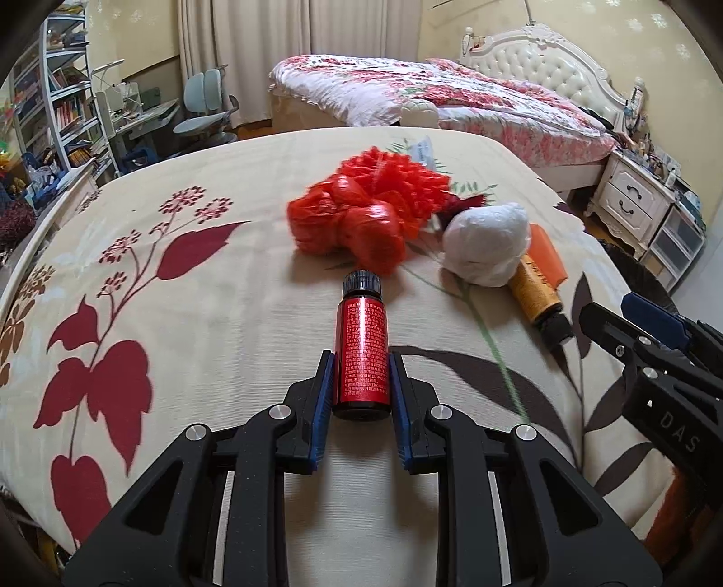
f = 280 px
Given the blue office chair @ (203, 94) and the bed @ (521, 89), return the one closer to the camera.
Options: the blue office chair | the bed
the bed
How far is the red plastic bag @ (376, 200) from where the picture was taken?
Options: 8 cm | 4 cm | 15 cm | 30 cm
15 cm
